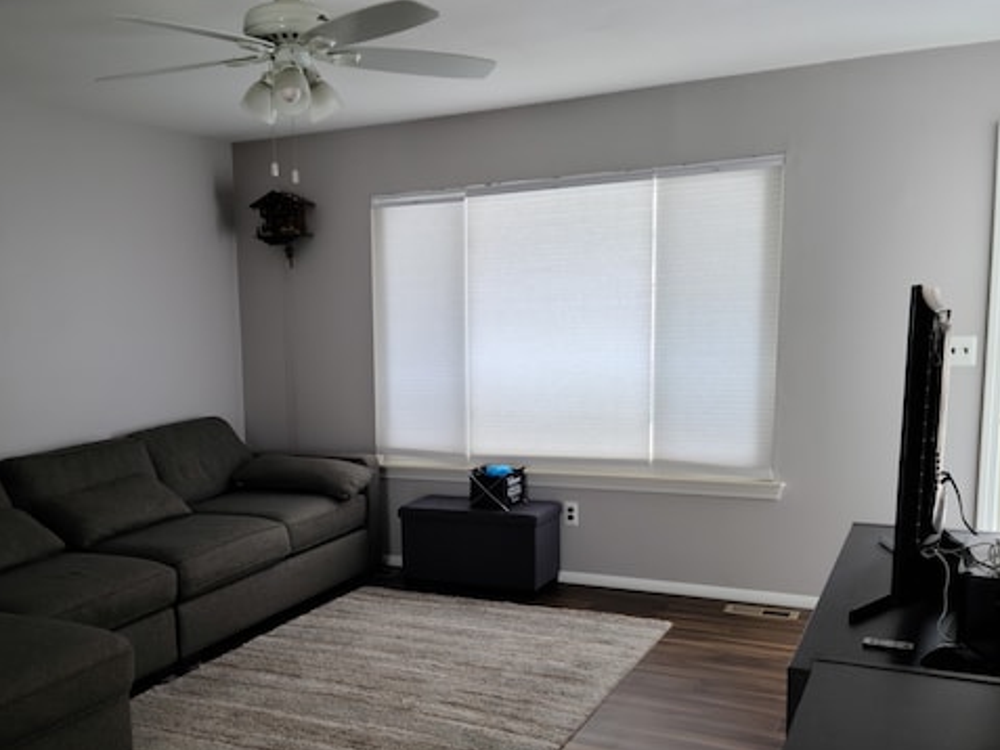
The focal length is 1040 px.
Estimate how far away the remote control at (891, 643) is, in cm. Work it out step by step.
Edges: (861, 641), (915, 648)
Physical span parallel to the image plane ~ 11.2 cm
Apparent span = sqrt((915 - 861)**2 + (648 - 641)**2) = 54 px
Depth = focal length * physical span / apparent span = 1040 * 11.2 / 54 = 215.7 cm
